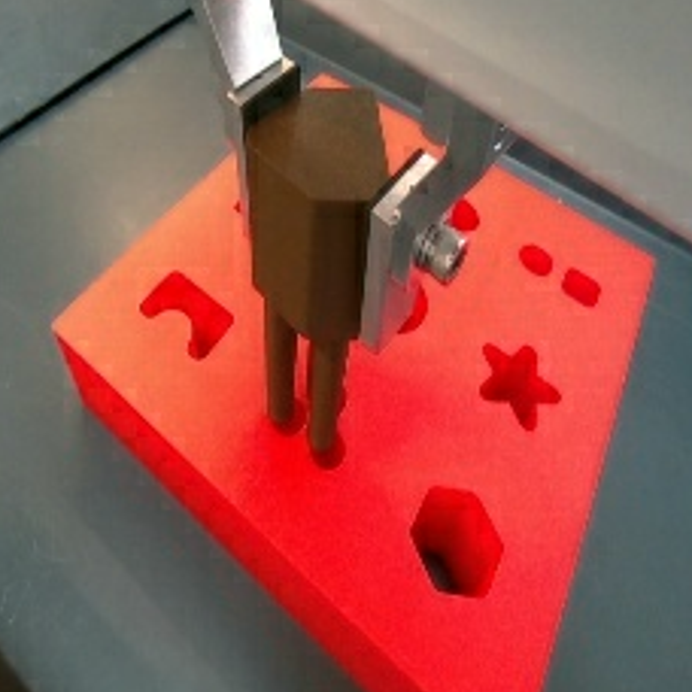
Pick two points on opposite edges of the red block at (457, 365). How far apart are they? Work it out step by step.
True span ≈ 23.9 cm
Opposite edges: (253, 570), (596, 227)
Span in pixels = √((596 - 253)² + (570 - 227)²) = 485 px
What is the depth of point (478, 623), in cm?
16.7
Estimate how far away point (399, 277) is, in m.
0.116
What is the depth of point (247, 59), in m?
0.125
